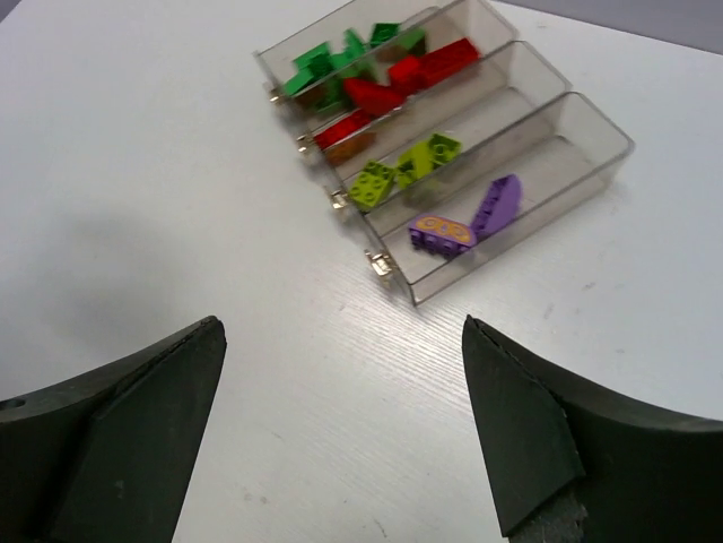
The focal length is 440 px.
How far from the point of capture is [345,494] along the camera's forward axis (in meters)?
0.367

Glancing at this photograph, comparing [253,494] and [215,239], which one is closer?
[253,494]

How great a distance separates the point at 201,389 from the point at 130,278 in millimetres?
411

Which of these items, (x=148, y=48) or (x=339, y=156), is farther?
(x=148, y=48)

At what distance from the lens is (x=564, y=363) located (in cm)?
37.2

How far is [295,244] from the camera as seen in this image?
0.458 m

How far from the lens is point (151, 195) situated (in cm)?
51.6

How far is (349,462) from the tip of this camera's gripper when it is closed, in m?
0.266

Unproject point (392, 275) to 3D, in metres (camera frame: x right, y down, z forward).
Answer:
(0.029, -0.003, 0.421)

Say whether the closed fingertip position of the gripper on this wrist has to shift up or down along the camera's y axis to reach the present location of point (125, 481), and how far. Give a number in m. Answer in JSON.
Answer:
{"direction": "down", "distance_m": 0.024}

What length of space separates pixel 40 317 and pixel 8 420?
52.2cm

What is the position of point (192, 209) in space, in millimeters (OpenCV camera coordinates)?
(-191, -77, 498)

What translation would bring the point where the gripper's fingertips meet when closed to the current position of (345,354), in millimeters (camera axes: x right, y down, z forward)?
(-9, 54, 259)

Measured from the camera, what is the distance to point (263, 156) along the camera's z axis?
0.505 meters

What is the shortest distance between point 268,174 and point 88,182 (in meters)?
0.238

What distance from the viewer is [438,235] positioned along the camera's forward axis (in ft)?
1.311

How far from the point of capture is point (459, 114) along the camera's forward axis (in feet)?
1.563

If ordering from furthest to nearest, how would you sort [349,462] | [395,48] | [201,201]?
[201,201] > [395,48] > [349,462]

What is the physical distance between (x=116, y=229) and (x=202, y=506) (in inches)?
12.56

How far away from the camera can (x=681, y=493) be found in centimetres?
5.3

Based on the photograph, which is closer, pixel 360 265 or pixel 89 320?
pixel 360 265

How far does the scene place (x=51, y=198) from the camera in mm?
544

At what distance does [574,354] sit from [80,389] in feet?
1.226

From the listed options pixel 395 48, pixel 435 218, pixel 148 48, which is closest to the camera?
pixel 435 218

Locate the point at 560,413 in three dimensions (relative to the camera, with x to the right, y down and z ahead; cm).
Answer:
(3.5, 2.4, 7.7)

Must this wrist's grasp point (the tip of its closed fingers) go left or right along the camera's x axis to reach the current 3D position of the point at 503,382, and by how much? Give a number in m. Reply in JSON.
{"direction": "right", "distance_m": 0.041}

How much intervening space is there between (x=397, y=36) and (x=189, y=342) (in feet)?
1.421
